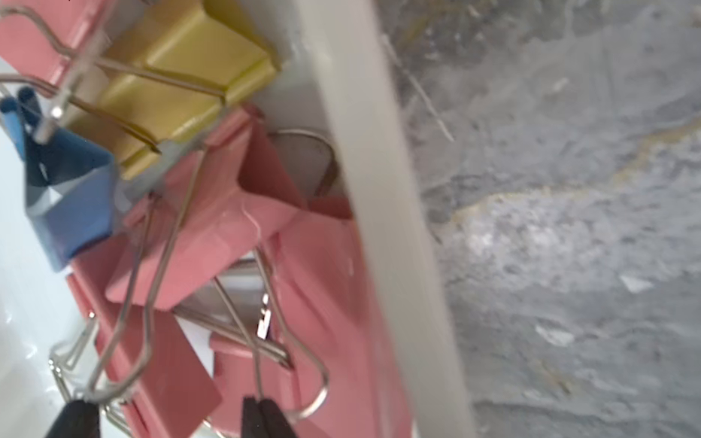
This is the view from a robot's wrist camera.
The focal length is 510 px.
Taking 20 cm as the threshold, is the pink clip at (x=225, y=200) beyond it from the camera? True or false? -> False
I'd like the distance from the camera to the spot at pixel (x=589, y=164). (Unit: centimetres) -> Estimated at 12 cm.
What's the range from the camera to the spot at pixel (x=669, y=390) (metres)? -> It's about 0.14 m away.
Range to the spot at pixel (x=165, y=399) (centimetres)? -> Close to 12 cm.
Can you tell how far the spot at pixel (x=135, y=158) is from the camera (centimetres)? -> I'd say 11 cm.
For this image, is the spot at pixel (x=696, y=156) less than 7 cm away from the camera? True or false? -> False
